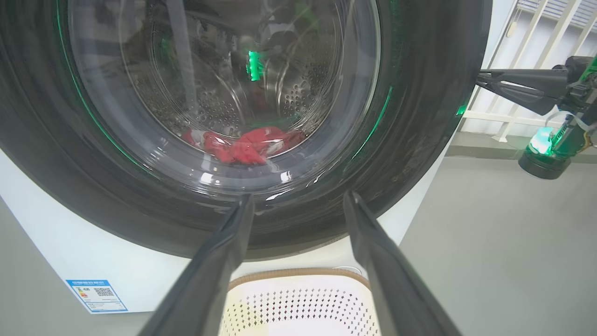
The distance between the lens and the white railing at [537, 27] is 1.119m.
The spot at [235, 160] is at a depth of 0.349m.
Checking the spot at [339, 270] against the red clothes at [246, 146], the farther from the camera turns out to be the spot at [339, 270].
The spot at [471, 82] sits 0.221m from the camera.
The white railing at [537, 27] lies at a distance from the red clothes at [246, 146] of about 1.703m.
